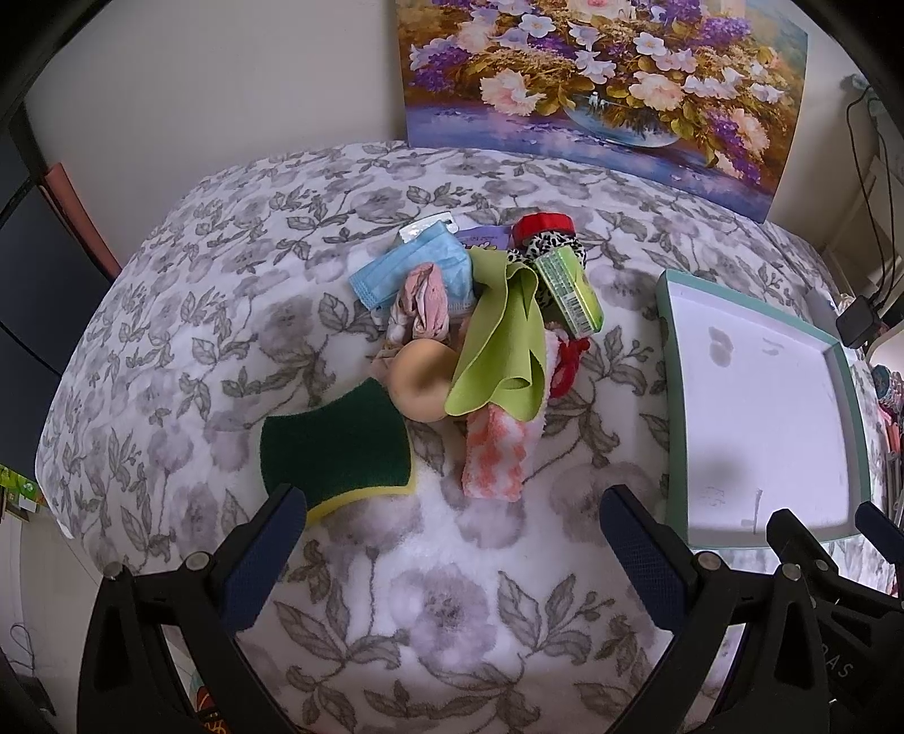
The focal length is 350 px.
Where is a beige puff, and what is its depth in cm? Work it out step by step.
Position in the image: (418, 380)
Endpoints: (411, 419), (428, 339)
Size in the image = sqrt((428 - 411)^2 + (419 - 339)^2) = 82 px
Physical size: about 4.8 cm
Depth = focal length * physical size / size in the image = 350 * 4.8 / 82 = 20.5 cm
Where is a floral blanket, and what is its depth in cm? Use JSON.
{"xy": [438, 610], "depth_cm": 17.8}
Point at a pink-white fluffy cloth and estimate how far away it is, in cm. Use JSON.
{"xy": [500, 444], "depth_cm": 17.0}
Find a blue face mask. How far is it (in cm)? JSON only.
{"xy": [378, 281], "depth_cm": 24.7}
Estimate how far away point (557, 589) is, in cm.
17.9
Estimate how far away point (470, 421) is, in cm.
19.5
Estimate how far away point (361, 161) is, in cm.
42.3
